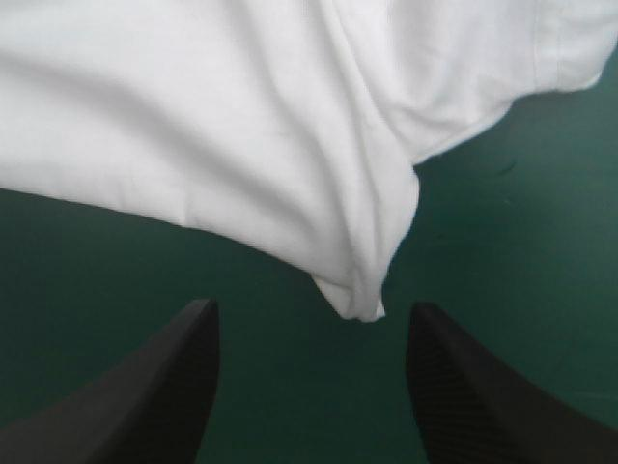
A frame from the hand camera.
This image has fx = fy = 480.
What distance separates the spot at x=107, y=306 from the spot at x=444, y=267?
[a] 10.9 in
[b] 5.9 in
b
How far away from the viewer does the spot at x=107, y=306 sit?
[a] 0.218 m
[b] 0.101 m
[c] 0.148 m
a
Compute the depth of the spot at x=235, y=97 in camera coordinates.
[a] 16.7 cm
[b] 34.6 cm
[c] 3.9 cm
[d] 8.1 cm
a
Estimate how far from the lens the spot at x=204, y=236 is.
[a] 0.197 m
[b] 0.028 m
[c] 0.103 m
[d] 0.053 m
a
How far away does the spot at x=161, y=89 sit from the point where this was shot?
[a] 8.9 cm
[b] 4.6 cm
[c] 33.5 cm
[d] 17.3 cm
d
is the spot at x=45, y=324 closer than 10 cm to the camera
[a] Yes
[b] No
b
